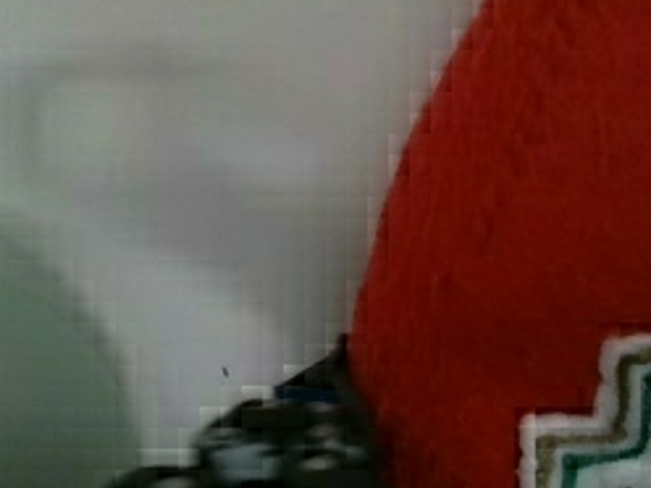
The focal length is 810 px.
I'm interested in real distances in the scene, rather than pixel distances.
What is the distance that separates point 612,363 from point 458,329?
28 millimetres

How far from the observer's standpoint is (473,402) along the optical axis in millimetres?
147

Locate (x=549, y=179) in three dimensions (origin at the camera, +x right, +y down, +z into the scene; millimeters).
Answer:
(41, -12, 147)

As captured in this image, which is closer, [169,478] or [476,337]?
[169,478]

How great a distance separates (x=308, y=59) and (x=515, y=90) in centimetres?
5.0

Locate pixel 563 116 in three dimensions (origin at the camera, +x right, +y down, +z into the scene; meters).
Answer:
(0.044, -0.023, 0.147)

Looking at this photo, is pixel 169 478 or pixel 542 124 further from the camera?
pixel 542 124

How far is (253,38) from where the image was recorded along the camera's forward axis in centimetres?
17.9

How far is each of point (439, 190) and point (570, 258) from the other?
0.091ft

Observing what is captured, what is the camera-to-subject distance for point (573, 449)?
0.466ft

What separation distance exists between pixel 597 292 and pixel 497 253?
0.019 m

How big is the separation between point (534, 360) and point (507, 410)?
1.0 centimetres

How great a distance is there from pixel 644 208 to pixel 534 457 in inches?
1.92

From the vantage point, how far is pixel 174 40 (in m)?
0.180

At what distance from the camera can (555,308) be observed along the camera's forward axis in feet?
0.478

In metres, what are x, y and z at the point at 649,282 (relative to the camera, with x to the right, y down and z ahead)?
(0.058, 0.007, 0.143)

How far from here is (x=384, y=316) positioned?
157mm

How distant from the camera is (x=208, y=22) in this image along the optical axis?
0.179m

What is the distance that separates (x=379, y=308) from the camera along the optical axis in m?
0.158

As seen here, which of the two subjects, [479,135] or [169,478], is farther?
[479,135]

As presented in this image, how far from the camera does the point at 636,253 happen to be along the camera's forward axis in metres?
0.144
